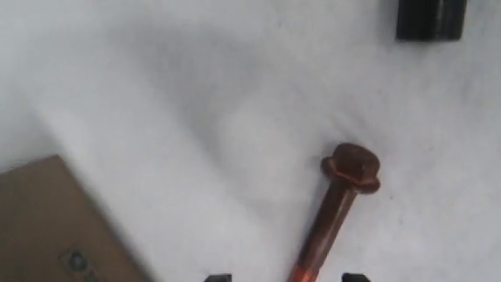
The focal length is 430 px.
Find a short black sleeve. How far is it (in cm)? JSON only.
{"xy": [430, 17], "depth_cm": 12.8}
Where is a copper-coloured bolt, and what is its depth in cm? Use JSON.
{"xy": [337, 223], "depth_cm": 15.4}
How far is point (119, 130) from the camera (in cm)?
17.5
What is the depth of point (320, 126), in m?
0.15
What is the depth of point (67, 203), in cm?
16.9
